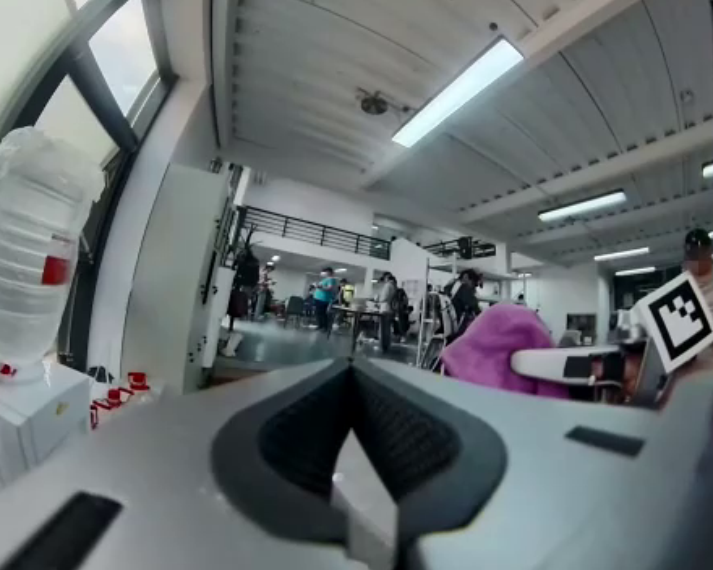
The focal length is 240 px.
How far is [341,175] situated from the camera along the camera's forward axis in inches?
117.71

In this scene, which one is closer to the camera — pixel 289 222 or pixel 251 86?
pixel 251 86

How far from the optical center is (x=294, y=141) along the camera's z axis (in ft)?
8.124

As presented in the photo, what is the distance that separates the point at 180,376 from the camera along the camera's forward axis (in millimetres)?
1284

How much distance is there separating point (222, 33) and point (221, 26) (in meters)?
0.055

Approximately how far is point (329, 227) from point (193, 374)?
11.148ft

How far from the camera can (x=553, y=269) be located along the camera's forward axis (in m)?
4.887

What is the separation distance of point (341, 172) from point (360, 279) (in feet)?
7.324

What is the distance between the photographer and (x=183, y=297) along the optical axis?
1308 millimetres

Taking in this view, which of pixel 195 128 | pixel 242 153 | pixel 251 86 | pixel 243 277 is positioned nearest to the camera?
pixel 195 128

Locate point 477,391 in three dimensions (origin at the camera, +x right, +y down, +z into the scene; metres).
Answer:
(0.043, 0.040, 0.084)

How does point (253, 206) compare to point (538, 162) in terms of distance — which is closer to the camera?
point (538, 162)

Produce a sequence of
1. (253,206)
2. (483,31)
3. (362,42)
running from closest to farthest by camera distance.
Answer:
(483,31)
(362,42)
(253,206)

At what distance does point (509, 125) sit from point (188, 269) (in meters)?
2.879

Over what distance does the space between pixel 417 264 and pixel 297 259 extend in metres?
2.237

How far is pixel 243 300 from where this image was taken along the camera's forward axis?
119.13 inches

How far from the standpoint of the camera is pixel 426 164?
2.676 m

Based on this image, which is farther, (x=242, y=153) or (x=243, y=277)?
(x=243, y=277)

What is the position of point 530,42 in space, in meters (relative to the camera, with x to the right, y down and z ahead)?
(1.103, -1.416, 0.861)

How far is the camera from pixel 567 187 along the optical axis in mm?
2345

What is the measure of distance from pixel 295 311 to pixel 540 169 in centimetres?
459.8

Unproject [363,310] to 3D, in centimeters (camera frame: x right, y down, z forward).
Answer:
(13.1, 46.0, 448.6)

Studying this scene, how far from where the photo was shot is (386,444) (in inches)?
3.63
